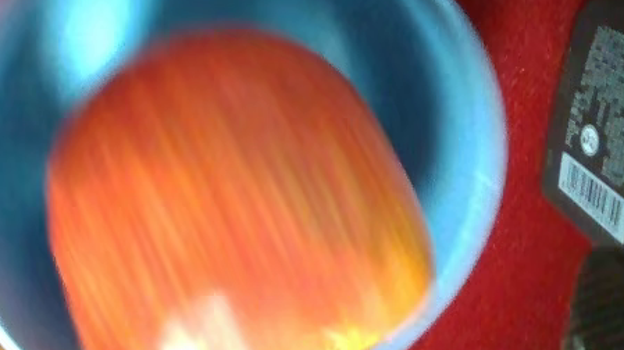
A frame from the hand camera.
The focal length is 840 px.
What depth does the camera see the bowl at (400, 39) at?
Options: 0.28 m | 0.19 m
0.19 m
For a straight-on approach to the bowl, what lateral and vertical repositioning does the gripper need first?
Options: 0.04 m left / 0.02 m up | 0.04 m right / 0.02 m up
0.04 m right / 0.02 m up
